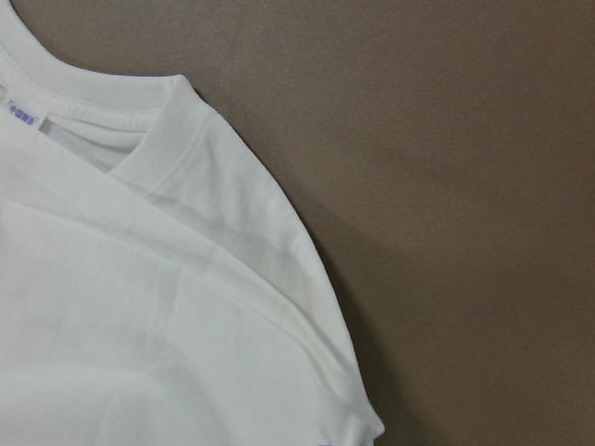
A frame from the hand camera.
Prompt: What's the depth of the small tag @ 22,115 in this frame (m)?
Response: 0.250 meters

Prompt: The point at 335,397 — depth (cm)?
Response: 16.9 centimeters

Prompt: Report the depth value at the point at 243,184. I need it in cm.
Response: 21.4 centimeters

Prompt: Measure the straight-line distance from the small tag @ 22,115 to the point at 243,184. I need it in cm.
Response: 13.4 centimeters

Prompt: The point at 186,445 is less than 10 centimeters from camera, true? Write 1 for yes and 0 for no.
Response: 0

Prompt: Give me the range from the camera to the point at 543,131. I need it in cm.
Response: 18.3 centimeters

